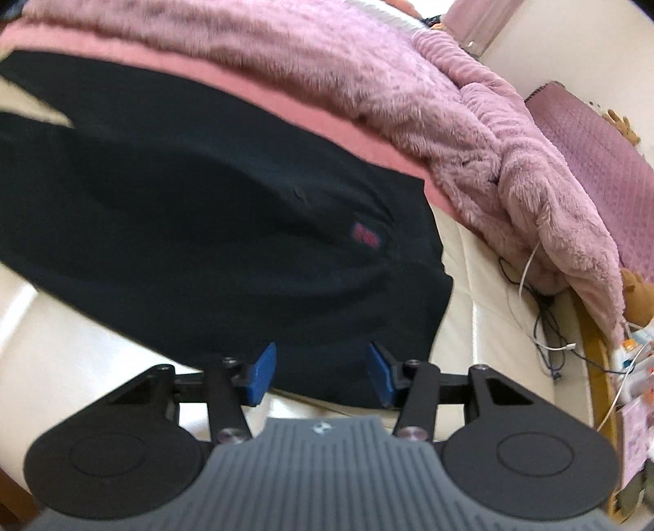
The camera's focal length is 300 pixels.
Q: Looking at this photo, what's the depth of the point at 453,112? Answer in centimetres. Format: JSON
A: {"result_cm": 41}
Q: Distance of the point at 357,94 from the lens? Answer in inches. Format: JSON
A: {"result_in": 16}
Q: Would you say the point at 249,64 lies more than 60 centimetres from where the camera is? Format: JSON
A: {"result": false}
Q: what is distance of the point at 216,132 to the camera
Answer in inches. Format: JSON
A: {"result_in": 12}
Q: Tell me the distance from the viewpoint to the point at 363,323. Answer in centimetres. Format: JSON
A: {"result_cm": 24}
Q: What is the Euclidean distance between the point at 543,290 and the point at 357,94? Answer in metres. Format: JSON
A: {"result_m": 0.46}
